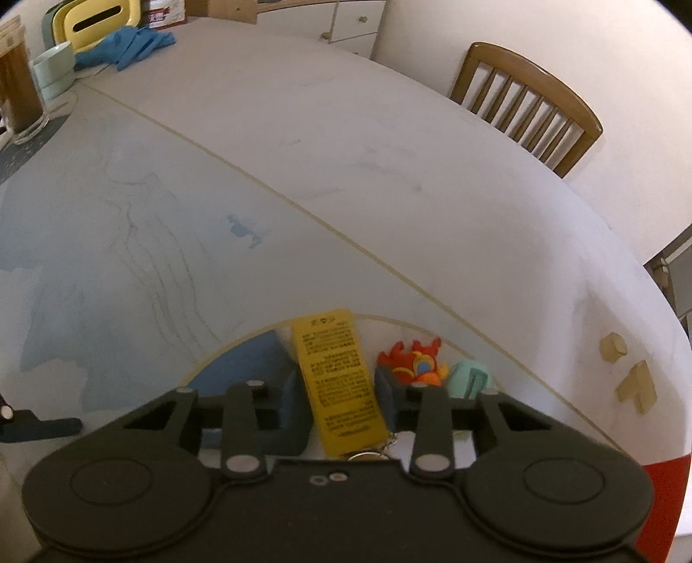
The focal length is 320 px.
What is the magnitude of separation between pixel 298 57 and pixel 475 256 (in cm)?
36.9

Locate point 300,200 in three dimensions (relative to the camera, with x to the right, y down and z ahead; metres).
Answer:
(-0.030, -0.073, 0.235)

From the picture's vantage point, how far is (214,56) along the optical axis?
34.2 centimetres

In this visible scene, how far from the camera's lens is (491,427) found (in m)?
0.069

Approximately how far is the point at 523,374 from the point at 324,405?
0.157 metres

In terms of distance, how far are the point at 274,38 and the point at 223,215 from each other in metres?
0.404

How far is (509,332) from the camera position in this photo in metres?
0.216

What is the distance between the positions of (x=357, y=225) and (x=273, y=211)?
6.2cm

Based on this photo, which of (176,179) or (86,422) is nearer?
(86,422)

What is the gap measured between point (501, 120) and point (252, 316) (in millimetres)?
1024

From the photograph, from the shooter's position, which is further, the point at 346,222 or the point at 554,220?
the point at 554,220

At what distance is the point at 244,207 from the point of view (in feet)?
0.733

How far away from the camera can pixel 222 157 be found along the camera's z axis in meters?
0.245

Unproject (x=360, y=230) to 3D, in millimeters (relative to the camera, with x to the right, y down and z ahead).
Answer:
(15, -49, 232)

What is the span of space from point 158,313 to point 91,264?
7.4cm

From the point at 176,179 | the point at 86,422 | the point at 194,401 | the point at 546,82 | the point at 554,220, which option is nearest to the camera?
the point at 194,401

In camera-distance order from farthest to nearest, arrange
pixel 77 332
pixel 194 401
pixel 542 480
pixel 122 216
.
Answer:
1. pixel 122 216
2. pixel 77 332
3. pixel 194 401
4. pixel 542 480

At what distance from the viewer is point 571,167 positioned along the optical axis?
0.736 metres

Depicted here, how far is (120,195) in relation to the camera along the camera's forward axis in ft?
0.691

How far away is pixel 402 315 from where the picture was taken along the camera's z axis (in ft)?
0.679

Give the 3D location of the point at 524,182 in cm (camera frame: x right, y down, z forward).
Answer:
(21.4, -13.3, 31.2)

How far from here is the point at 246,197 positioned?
228mm

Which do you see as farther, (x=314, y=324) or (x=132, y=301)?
(x=132, y=301)
